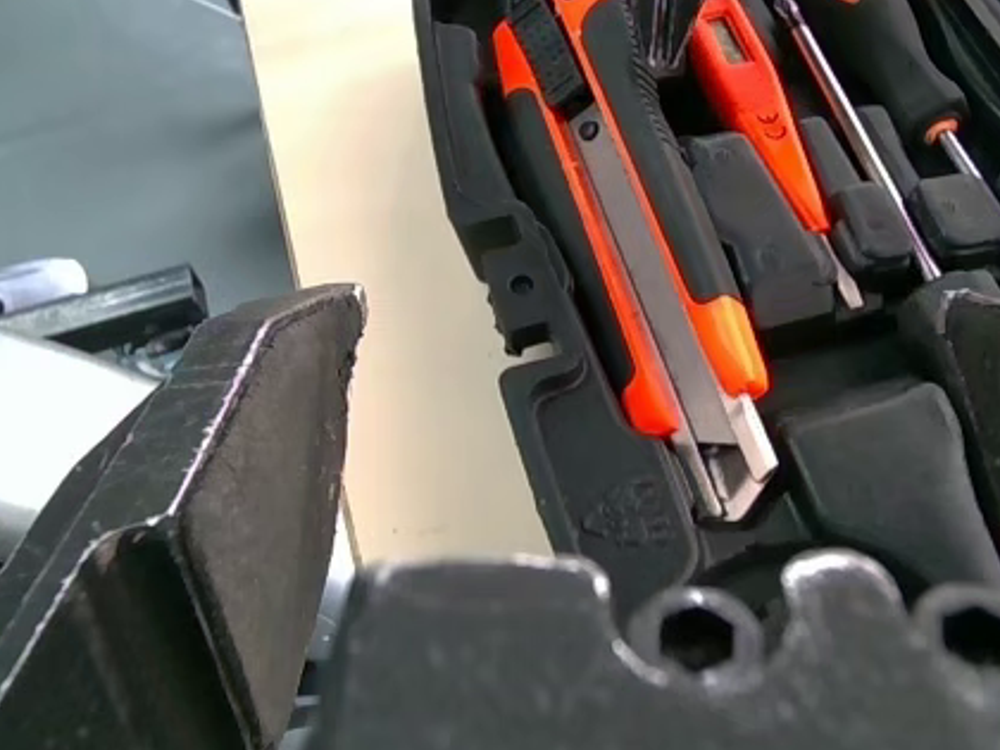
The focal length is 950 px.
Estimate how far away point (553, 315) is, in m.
0.185
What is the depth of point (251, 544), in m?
0.068
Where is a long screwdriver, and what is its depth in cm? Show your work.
Location: (853, 1)
Edge pixels: (842, 69), (915, 24)
Size in pixels = sqrt((915 - 842)^2 + (69 - 24)^2) = 86 px
Actual size ≈ 2.1 cm
Depth = focal length * actual size / size in pixels = 950 * 2.1 / 86 = 23.2 cm
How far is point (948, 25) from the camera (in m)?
0.241
